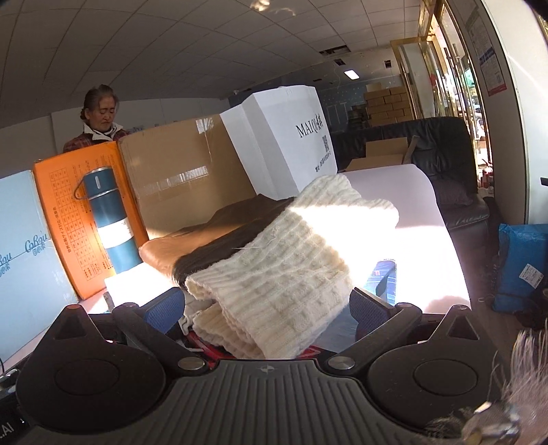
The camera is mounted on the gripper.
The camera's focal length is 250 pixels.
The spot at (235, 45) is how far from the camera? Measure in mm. Approximately 2961 mm.
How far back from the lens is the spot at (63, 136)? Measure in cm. I'd say 277.6 cm.
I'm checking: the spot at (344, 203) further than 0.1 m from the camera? Yes.
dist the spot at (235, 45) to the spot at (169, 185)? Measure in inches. I get 139.0 in.
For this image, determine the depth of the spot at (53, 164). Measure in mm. 345 mm from the camera.
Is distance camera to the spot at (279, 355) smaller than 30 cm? Yes.
